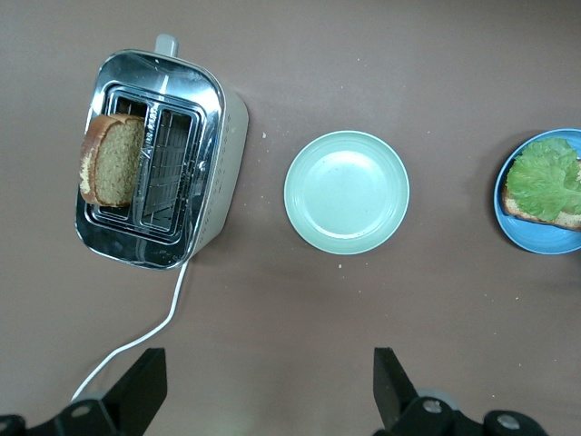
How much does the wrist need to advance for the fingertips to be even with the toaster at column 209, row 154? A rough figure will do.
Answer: 10 inches.
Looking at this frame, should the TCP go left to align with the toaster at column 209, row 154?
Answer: Yep.
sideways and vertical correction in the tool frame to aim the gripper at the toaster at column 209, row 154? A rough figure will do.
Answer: Left: 3 inches, up: 5 inches.
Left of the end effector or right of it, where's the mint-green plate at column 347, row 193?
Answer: Right.
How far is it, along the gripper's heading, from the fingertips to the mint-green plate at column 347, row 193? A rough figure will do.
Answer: 17 inches.
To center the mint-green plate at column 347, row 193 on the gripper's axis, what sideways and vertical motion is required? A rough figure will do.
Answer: Right: 4 inches, up: 3 inches.
